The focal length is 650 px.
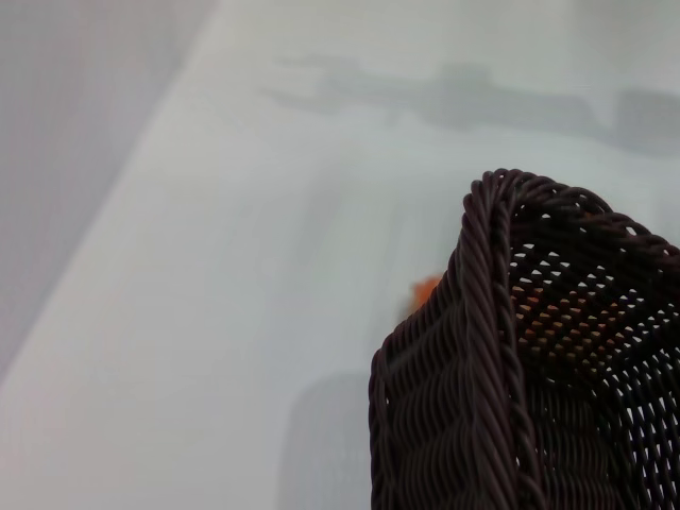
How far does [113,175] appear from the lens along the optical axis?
0.552 metres

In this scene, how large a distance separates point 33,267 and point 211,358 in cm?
14.9

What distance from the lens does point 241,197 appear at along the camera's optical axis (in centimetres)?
54.8

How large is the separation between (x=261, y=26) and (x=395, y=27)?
14.4 centimetres

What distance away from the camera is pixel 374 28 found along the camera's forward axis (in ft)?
2.259

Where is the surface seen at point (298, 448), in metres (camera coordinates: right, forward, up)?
(-0.022, 0.414, -0.122)

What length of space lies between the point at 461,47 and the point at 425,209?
8.84 inches

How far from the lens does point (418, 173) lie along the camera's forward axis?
556 millimetres

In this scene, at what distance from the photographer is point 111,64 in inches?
20.75

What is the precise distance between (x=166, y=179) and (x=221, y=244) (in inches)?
3.67

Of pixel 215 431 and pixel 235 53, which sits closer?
pixel 215 431

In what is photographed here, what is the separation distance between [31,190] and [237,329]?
17.6 centimetres

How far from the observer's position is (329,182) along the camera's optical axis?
1.817ft

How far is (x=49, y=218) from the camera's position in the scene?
1.589 ft

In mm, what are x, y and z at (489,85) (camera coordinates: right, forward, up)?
(149, 622, 165)

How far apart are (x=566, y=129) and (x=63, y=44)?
0.418 meters

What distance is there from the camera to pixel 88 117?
0.510 meters

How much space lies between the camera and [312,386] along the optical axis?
0.439m

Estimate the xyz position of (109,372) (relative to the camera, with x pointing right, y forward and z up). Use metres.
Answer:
(-0.155, 0.453, -0.080)

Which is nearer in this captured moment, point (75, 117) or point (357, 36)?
point (75, 117)
